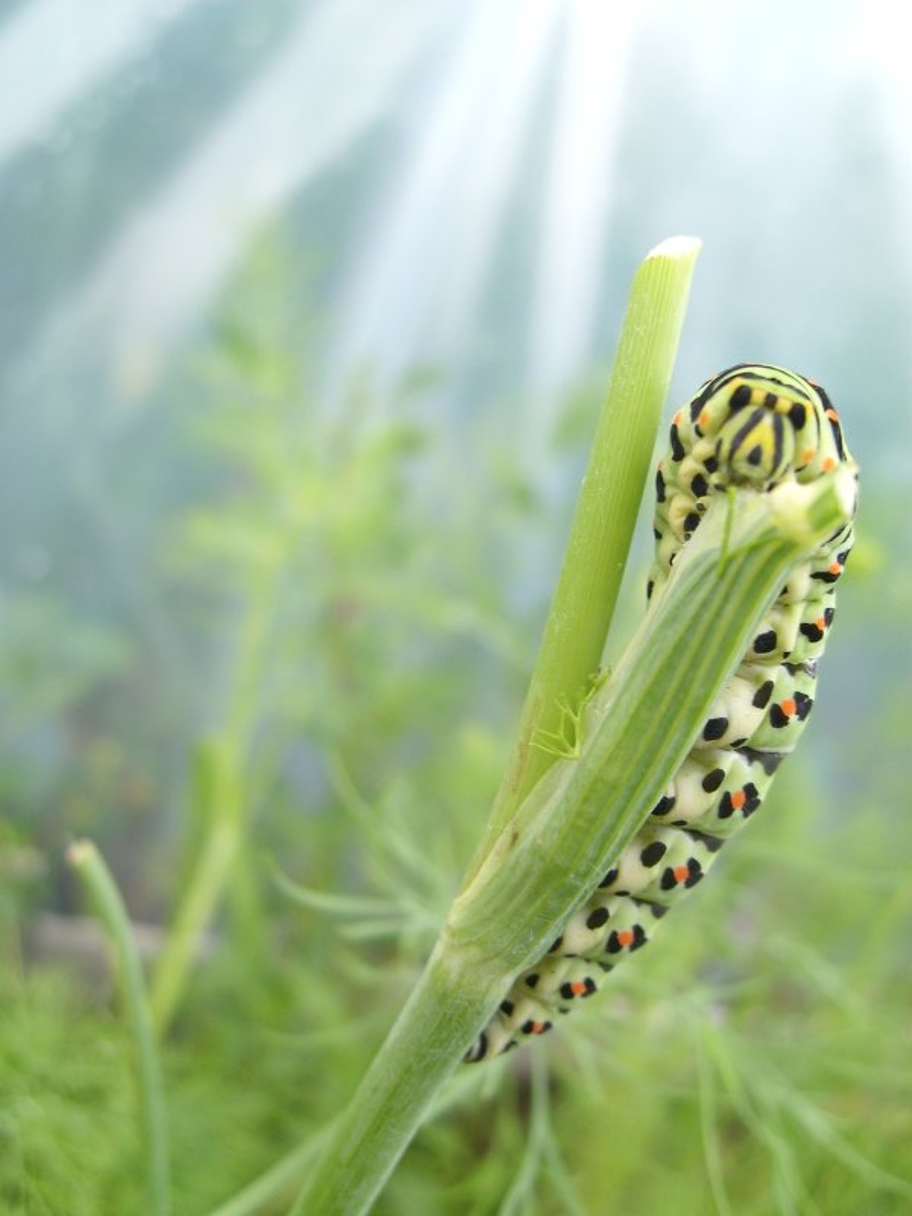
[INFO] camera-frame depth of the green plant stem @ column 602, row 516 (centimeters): 8.7
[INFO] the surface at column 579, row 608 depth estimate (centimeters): 8.8
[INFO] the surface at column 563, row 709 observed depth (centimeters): 8.9
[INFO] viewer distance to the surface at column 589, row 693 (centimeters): 9.0
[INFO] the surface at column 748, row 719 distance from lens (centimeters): 10.0
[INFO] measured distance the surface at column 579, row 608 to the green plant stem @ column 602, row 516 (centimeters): 0.5
